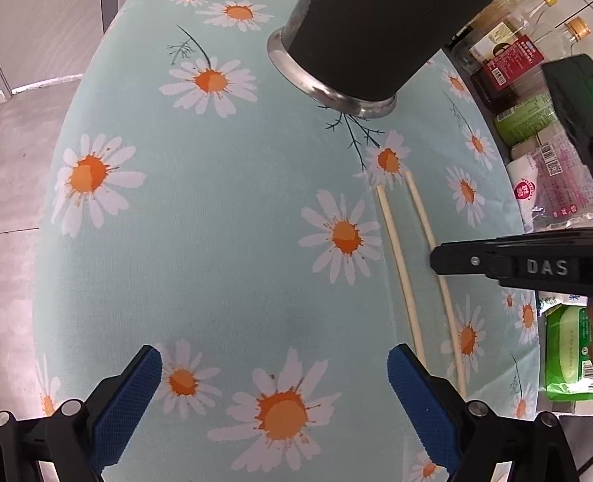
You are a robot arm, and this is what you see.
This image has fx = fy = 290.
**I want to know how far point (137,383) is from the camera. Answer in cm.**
7.9 cm

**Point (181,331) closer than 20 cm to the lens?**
yes

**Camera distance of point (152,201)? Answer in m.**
0.131 m

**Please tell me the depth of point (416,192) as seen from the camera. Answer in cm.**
20.3 cm

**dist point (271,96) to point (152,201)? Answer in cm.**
10.6 cm

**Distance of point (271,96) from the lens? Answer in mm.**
178 mm

